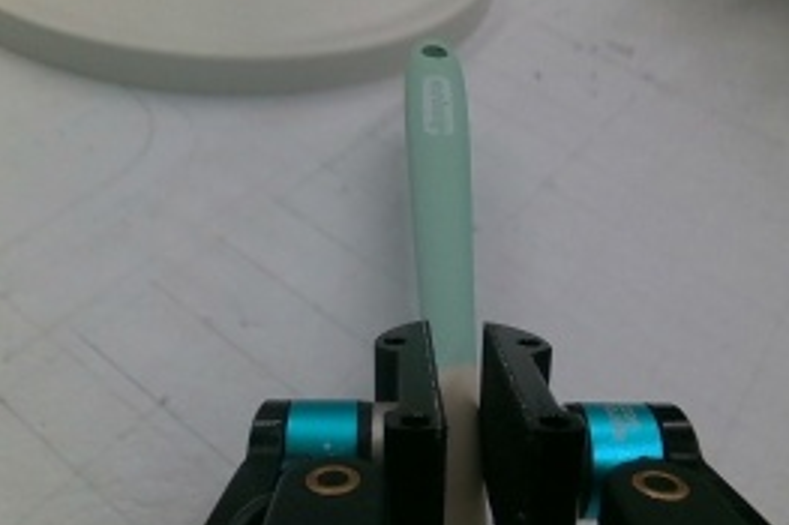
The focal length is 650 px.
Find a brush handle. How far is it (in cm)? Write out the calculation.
Position in the image: (439, 157)
Endpoints: (411, 207), (468, 203)
Apparent span = sqrt((468 - 411)**2 + (207 - 203)**2) = 57 px
Real span ~ 1.3 cm
Depth = focal length * real span / apparent span = 650 * 1.3 / 57 = 14.8 cm
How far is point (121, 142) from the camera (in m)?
0.173
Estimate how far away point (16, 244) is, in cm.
14.8
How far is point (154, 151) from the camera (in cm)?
17.2
